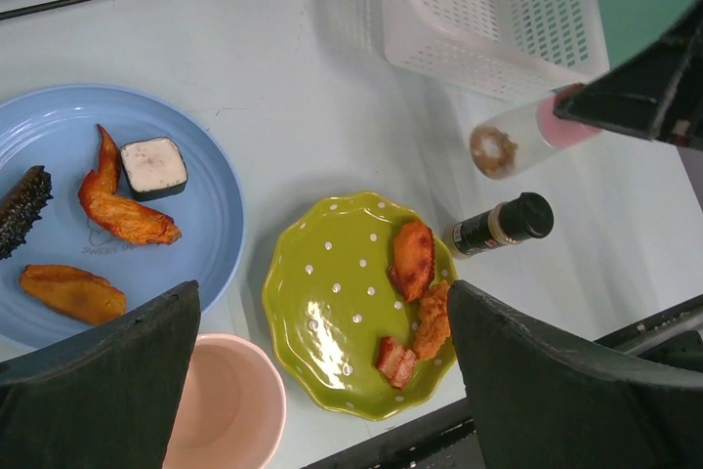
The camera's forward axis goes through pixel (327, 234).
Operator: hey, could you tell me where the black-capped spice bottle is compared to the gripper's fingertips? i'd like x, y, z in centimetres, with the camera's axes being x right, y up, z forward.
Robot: [16.2, 3.1, 20.4]
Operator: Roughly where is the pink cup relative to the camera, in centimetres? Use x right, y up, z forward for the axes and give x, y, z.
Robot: [-7.3, -14.4, 30.8]
